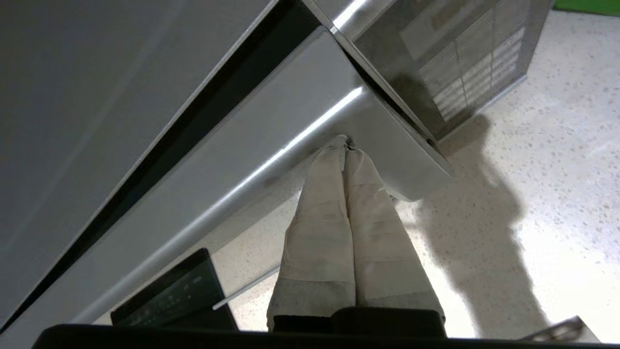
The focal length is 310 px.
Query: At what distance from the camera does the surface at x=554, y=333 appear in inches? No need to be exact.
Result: 11
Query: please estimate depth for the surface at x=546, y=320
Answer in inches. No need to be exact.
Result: 11
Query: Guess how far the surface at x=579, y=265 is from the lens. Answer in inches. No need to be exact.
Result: 11
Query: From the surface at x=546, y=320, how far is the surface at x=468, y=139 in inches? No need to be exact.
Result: 7
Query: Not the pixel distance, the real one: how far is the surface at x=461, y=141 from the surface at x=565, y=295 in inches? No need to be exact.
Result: 7
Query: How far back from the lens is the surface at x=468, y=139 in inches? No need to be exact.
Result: 13
